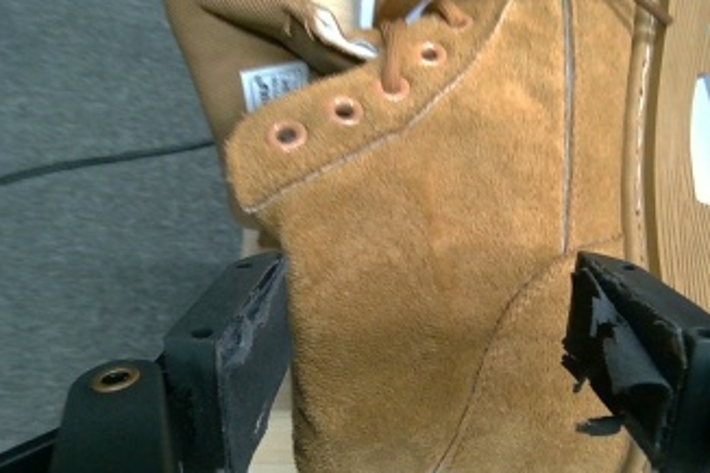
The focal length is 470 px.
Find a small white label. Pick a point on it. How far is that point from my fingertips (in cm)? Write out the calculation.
Where the fingertips would meet: at (429, 293), depth: about 11.4 cm
Small white label: at (268, 81), depth: about 14.4 cm
Ahead = object depth - fingertip depth = 14.4 - 11.4 = 3.0 cm
Right of the fingertips: about -4.7 cm
Down from the fingertips: about -6.3 cm
Distance = sqrt(ahead^2 + right^2 + down^2) = sqrt(3.0^2 + (-4.7)^2 + (-6.3)^2) = 8.4 cm
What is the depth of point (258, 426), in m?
0.08
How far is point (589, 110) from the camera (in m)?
0.13
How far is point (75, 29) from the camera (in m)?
0.85
